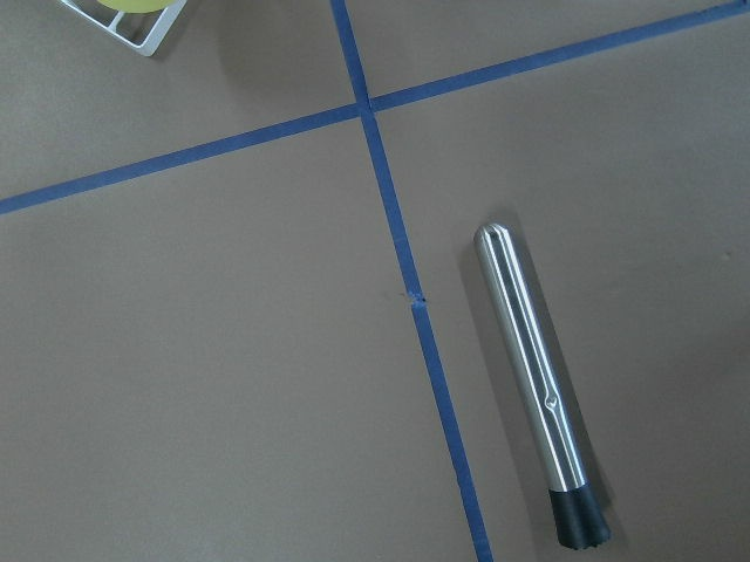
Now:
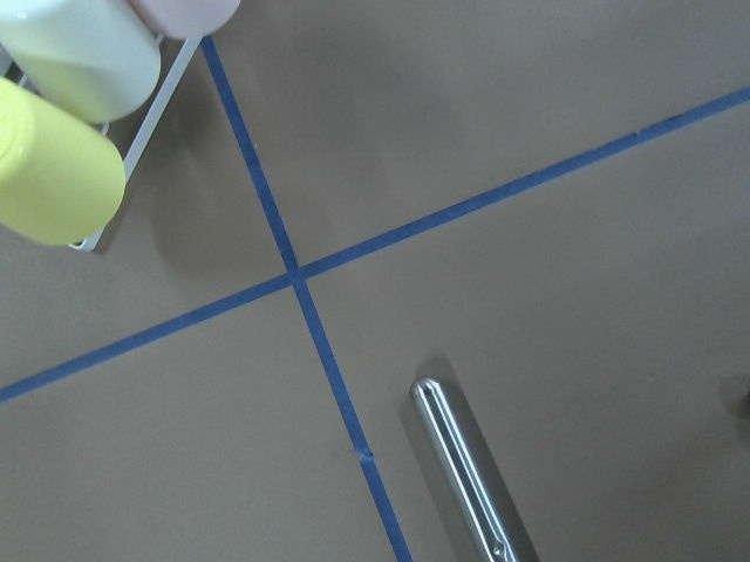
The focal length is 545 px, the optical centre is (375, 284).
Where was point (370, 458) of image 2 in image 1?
[423, 303]
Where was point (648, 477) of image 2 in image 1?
[708, 354]
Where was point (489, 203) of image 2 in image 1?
[579, 54]
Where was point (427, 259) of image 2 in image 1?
[506, 105]
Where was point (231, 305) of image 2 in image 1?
[293, 129]
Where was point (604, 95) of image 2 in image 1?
out of view
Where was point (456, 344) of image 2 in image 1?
[526, 197]
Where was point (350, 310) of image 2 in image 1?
[419, 150]
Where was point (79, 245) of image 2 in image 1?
[138, 44]
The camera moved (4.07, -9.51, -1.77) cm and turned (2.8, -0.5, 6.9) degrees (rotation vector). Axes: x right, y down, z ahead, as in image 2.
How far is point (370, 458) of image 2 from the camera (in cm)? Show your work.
In image 1: (423, 303)
Lens distortion: small
Corrected for the turn = (423, 303) rotated by (-2.8, 0.5, -6.9) degrees = (431, 323)
Disparity in y = 323 - 458 = -135 px
Pixels from centre = 323 - 284 = 39 px
Depth = (focal length * move down - pixels from centre * move ahead) / disparity = (545 * (-9.51) - 39 * (-1.77)) / (-135) = (-5182.95 - (-69.03)) / (-135) = -5113.92 / (-135) = 37.9 cm
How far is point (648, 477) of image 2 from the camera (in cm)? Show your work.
In image 1: (708, 354)
Lens distortion: small
Corrected for the turn = (708, 354) rotated by (-2.8, 0.5, -6.9) degrees = (724, 340)
Disparity in y = 340 - 477 = -137 px
Pixels from centre = 340 - 284 = 56 px
Depth = (focal length * move down - pixels from centre * move ahead) / disparity = (545 * (-9.51) - 56 * (-1.77)) / (-137) = (-5182.95 - (-99.12)) / (-137) = -5083.83 / (-137) = 37.1 cm
